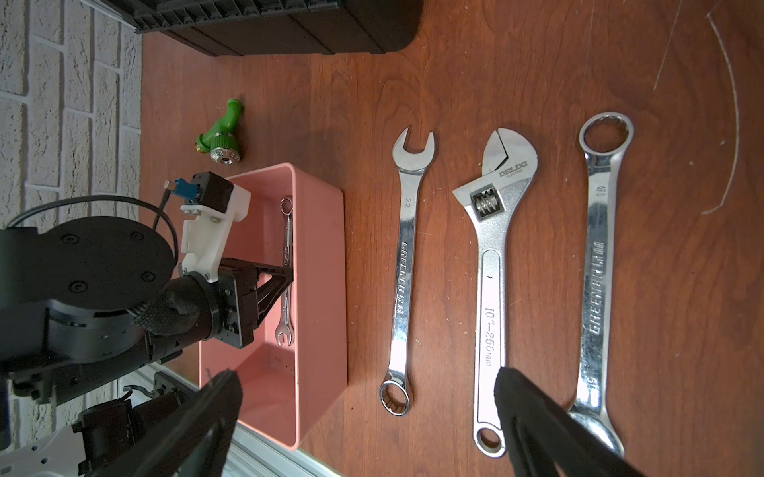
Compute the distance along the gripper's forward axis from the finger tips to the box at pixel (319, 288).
0.142 m
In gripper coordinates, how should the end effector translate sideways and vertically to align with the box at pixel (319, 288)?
0.053 m left / 0.066 m down
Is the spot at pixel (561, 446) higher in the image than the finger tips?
no
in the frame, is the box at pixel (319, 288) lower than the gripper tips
no
